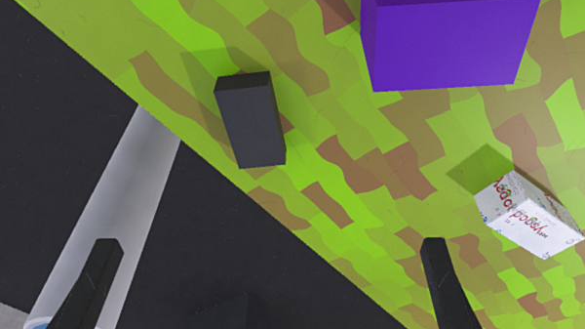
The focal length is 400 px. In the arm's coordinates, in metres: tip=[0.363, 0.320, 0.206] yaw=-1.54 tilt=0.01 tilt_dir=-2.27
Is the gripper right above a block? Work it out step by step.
Block: pixel (252, 119)
Where the gripper would land: (286, 31)
Gap right in the picture ≈ -0.023 m
Gap up in the picture ≈ -0.050 m
Picture right, in the arm's axes = (cos(yaw), sin(yaw)) = (cos(-1.54), sin(-1.54)) = (0.031, -1.000)
Picture up, in the arm's axes = (-sin(yaw), cos(yaw)) = (1.000, 0.031)
Move = gap right × picture right + gap up × picture up = -0.023 × (0.031, -1.000) + (-0.050) × (1.000, 0.031) = (-0.051, 0.021) m
Goal = tip + move = (0.363, 0.320) + (-0.051, 0.021) = (0.312, 0.341) m
Length of the move = √((-0.051)² + 0.021²) = 0.055 m
Lined up (within 0.02 m)? 0.055 ≥ 0.02, so no
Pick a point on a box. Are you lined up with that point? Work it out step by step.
Box: pixel (527, 216)
Where the gripper would land: (286, 31)
Gap right in the picture ≈ 0.178 m
Gap up in the picture ≈ -0.130 m
Picture right, in the arm's axes = (cos(yaw), sin(yaw)) = (cos(-1.54), sin(-1.54)) = (0.031, -1.000)
Picture up, in the arm's axes = (-sin(yaw), cos(yaw)) = (1.000, 0.031)
Move = gap right × picture right + gap up × picture up = 0.178 × (0.031, -1.000) + (-0.130) × (1.000, 0.031) = (-0.124, -0.182) m
Goal = tip + move = (0.363, 0.320) + (-0.124, -0.182) = (0.239, 0.138) m
Length of the move = √((-0.124)² + (-0.182)²) = 0.220 m
Lined up (within 0.02 m)? 0.220 ≥ 0.02, so no
